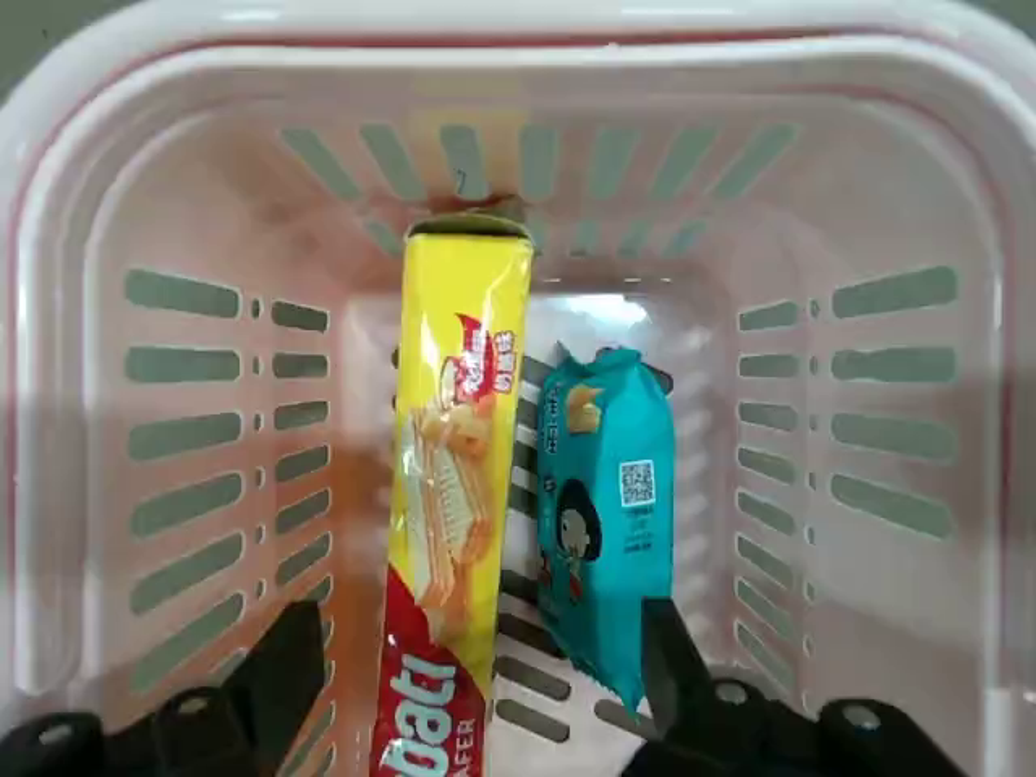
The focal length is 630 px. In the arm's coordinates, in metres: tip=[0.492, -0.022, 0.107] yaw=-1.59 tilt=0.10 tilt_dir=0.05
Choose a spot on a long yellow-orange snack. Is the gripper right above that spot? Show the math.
Long yellow-orange snack: pixel (462, 471)
Going straight down, the gripper lands at: (487, 601)
Offset right in the picture ≈ -0.006 m
Offset up in the picture ≈ 0.034 m
Picture right, in the arm's axes = (cos(yaw), sin(yaw)) = (cos(-1.59), sin(-1.59)) = (-0.019, -1.000)
Picture up, in the arm's axes = (-sin(yaw), cos(yaw)) = (1.000, -0.019)
Move = offset right · picture right + offset up · picture up = -0.006 · (-0.019, -1.000) + 0.034 · (1.000, -0.019) = (0.034, 0.005) m
Target = tip + move = (0.492, -0.022) + (0.034, 0.005) = (0.526, -0.017) m
Distance to move = √(0.034² + 0.005²) = 0.034 m
Lined up (within 0.02 m)? 0.034 ≥ 0.02, so no
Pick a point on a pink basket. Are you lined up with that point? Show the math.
Pink basket: pixel (484, 41)
Going straight down, the gripper lands at: (487, 601)
Offset right in the picture ≈ 0.004 m
Offset up in the picture ≈ 0.113 m
Picture right, in the arm's axes = (cos(yaw), sin(yaw)) = (cos(-1.59), sin(-1.59)) = (-0.019, -1.000)
Picture up, in the arm's axes = (-sin(yaw), cos(yaw)) = (1.000, -0.019)
Move = offset right · picture right + offset up · picture up = 0.004 · (-0.019, -1.000) + 0.113 · (1.000, -0.019) = (0.113, -0.006) m
Target = tip + move = (0.492, -0.022) + (0.113, -0.006) = (0.605, -0.028) m
Distance to move = √(0.113² + (-0.006)²) = 0.113 m
Lined up (within 0.02 m)? 0.113 ≥ 0.02, so no
